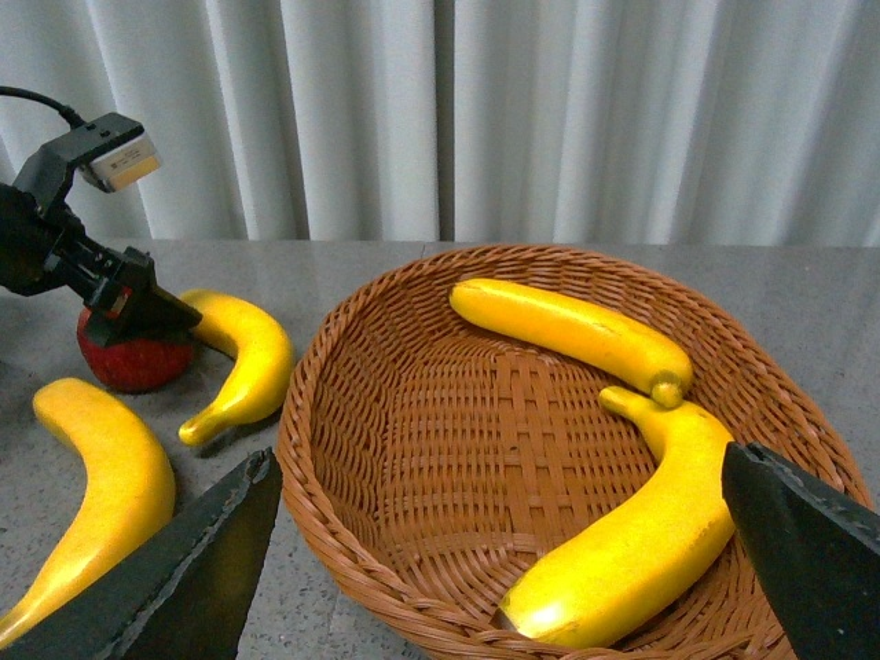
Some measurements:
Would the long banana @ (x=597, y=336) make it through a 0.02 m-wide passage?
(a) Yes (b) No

b

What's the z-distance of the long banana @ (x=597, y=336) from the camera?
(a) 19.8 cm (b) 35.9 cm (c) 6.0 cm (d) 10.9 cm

b

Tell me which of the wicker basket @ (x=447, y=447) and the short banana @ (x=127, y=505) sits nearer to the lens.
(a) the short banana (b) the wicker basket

a

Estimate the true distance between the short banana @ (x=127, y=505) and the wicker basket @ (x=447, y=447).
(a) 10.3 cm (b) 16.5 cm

b

